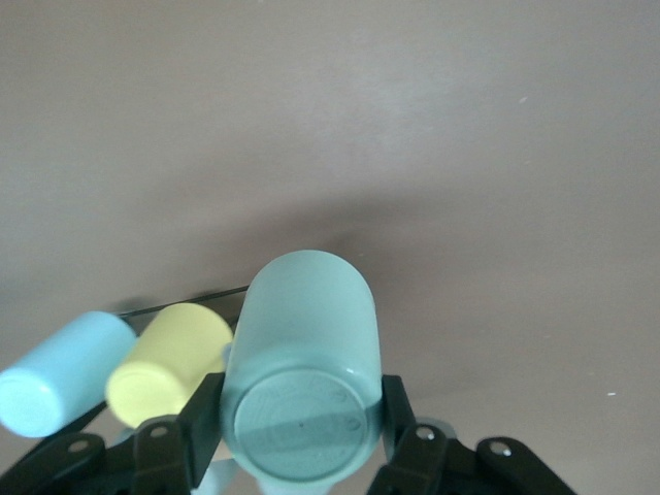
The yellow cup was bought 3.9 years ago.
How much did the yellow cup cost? I can't tell what the yellow cup cost from this photo.
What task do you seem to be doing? Handling coloured cups
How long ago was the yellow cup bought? The yellow cup was bought 3.9 years ago.
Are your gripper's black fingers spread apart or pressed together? Spread apart
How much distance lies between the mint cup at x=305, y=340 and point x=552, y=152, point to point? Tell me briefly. Estimated: 343 millimeters.
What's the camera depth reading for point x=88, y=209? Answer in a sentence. I'd estimate 409 millimeters.
